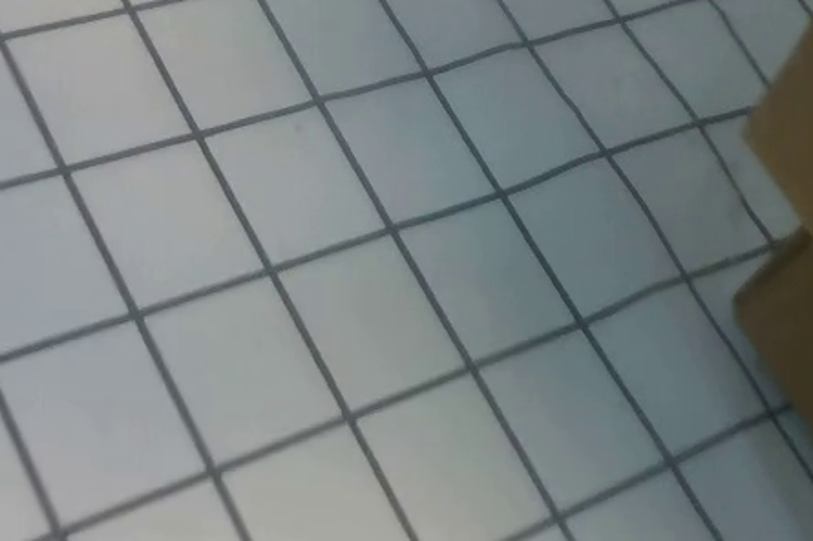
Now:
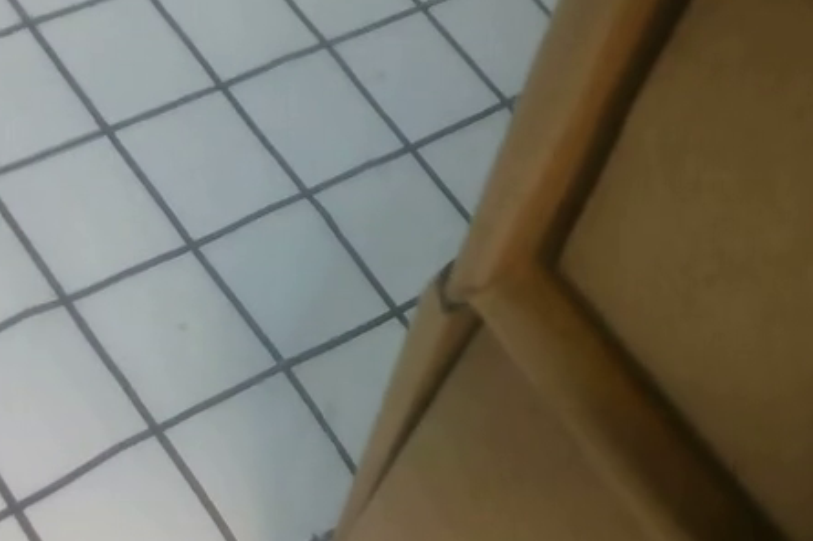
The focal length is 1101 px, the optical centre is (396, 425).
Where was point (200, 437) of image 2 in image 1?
[636, 169]
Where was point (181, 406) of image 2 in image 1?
[621, 143]
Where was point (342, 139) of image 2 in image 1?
out of view
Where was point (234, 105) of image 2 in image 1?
out of view
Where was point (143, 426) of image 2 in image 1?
[593, 153]
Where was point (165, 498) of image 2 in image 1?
[613, 208]
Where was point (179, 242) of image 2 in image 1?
[612, 20]
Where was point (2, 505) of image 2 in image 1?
[491, 190]
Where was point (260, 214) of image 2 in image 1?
[673, 11]
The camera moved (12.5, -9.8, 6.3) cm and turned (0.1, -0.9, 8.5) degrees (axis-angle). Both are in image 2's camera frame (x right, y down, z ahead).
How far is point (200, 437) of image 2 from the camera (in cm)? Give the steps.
Match in image 1: (636, 169)
Lens distortion: small
Corrected for the turn = (636, 169) rotated by (-0.1, 0.9, -8.5) degrees = (613, 136)
Shift in x = 613 - 200 = 413 px
Pixels from centre = 613 - 396 = 217 px
Depth = (focal length * move right - pixels from centre * move ahead) / shift = (1101 * 12.5 - 217 * 6.3) / 413 = (13762.5 - 1367.1) / 413 = 12395.4 / 413 = 30.0 cm
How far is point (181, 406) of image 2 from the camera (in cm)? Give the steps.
Match in image 1: (621, 143)
Lens distortion: small
Corrected for the turn = (621, 143) rotated by (-0.1, 0.9, -8.5) degrees = (595, 113)
Shift in x = 595 - 181 = 414 px
Pixels from centre = 595 - 396 = 199 px
Depth = (focal length * move right - pixels from centre * move ahead) / shift = (1101 * 12.5 - 199 * 6.3) / 414 = (13762.5 - 1253.7) / 414 = 12508.8 / 414 = 30.2 cm
